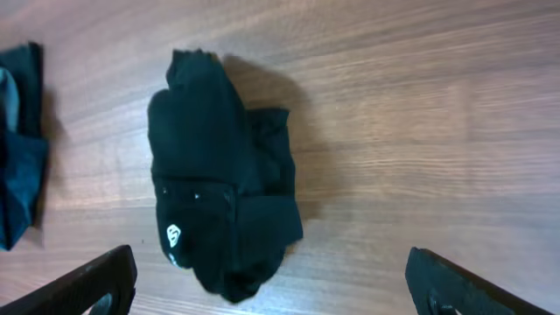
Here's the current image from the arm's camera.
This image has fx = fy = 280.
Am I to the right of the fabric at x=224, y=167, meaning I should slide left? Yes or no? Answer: Yes.
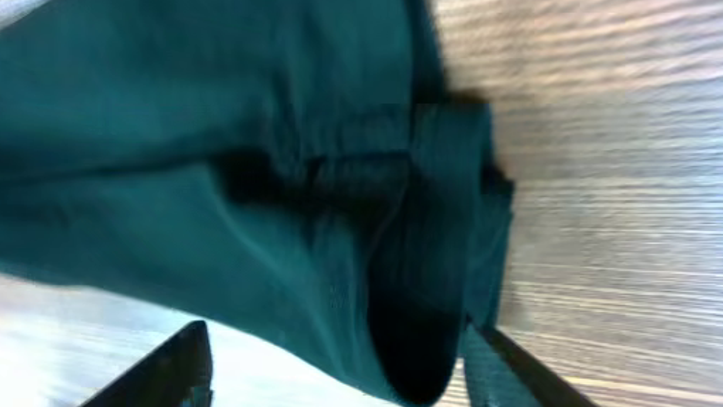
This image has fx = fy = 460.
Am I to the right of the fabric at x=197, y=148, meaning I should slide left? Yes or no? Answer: Yes.
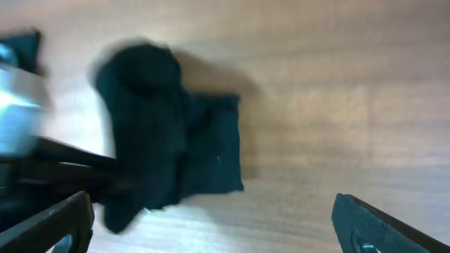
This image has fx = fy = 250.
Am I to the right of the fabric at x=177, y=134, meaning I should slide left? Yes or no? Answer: Yes.
